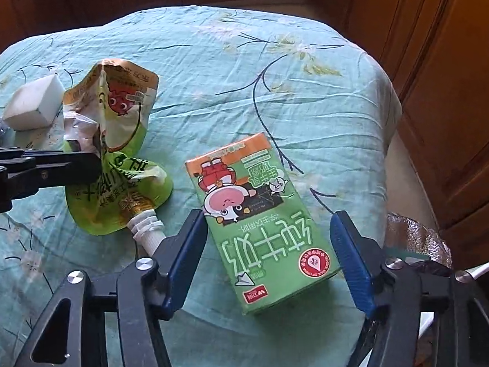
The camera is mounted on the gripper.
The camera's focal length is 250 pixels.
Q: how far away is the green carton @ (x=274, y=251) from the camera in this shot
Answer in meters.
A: 0.101 m
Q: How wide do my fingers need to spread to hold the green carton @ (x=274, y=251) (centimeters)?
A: 4.3 cm
